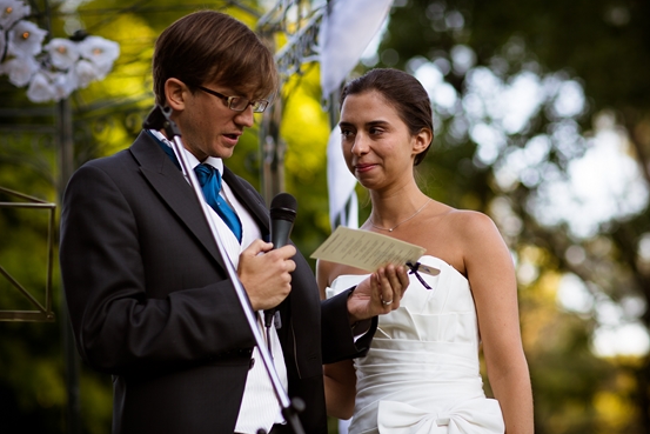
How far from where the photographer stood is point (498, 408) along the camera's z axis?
300 centimetres

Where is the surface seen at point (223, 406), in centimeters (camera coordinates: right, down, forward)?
(-26, 49, 219)

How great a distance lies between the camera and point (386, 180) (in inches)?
130

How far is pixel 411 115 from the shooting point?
3.31m

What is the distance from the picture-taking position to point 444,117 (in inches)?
539

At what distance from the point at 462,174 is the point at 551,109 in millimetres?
1859

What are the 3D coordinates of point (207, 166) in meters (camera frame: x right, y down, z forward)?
(-0.35, -0.15, 2.50)

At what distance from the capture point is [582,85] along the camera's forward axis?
13.3 m

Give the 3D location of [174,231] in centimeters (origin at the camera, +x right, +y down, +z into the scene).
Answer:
(-40, 4, 224)

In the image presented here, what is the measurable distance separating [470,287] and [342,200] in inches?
51.1

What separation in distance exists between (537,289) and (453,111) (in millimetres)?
3957

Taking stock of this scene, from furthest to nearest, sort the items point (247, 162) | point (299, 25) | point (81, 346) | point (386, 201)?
point (247, 162) → point (299, 25) → point (386, 201) → point (81, 346)

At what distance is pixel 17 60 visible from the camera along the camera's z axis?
15.0 feet

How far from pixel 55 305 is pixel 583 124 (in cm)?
837

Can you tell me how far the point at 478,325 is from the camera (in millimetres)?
3135

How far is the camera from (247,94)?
240 centimetres

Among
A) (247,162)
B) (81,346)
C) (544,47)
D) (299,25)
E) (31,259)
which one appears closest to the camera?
(81,346)

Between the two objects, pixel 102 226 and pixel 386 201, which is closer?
pixel 102 226

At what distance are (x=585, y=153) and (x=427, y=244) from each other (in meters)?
11.1

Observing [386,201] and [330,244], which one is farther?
[386,201]

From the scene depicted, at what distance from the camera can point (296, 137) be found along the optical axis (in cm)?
1001

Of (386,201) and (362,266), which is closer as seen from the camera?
(362,266)

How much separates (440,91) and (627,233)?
3.90 meters
